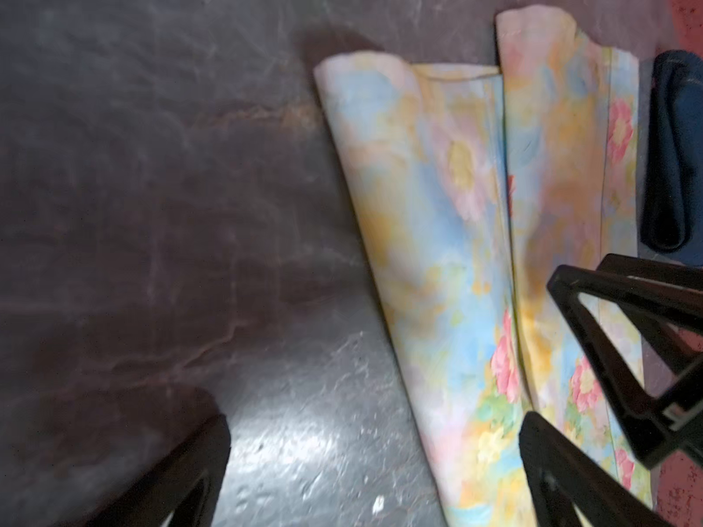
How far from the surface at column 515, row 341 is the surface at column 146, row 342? 184 mm
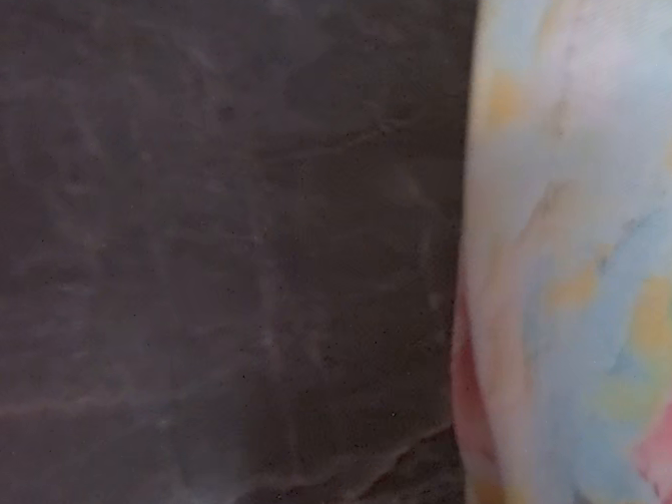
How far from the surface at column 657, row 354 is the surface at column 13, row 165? 84 mm
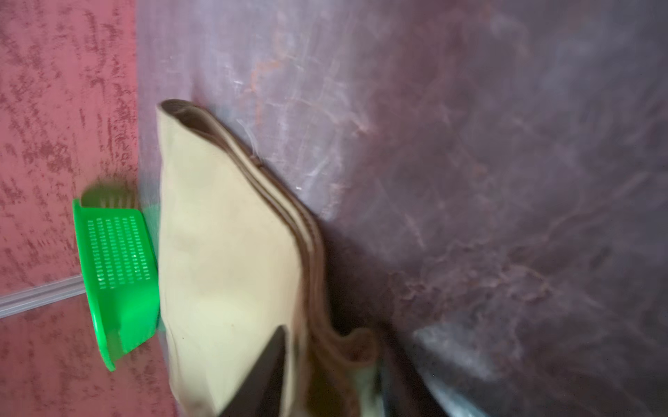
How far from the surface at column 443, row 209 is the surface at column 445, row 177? 9 mm
